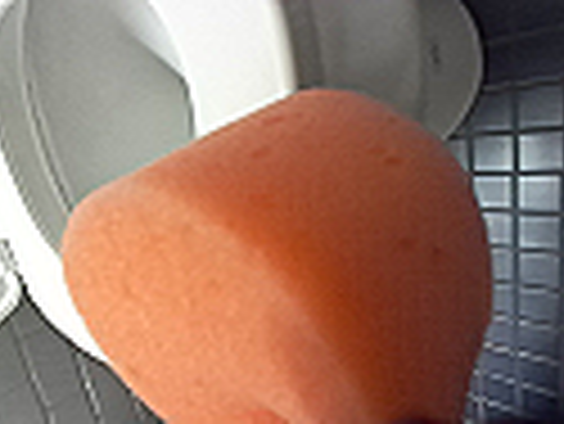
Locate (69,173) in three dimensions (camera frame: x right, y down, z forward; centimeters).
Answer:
(-23.1, -4.2, 43.1)

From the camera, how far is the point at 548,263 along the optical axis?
476 millimetres

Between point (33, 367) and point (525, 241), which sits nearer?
point (525, 241)

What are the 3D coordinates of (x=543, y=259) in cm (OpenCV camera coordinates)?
(32.2, 5.8, 47.8)

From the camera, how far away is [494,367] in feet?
1.86

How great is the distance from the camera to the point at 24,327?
0.74 metres

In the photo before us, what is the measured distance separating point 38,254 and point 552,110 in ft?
1.87

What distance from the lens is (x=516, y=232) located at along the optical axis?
48.8 cm

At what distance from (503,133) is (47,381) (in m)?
0.89

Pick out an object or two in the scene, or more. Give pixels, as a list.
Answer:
- orange sponge [291,272]

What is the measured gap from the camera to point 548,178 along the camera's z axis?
44.8cm

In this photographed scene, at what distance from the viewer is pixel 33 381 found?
750mm

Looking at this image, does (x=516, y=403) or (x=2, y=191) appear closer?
(x=2, y=191)

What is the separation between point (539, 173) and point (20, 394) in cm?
92.0

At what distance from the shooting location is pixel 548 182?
449 mm

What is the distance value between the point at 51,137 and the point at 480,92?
1.608 ft

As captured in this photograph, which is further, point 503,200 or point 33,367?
point 33,367

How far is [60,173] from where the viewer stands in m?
0.43
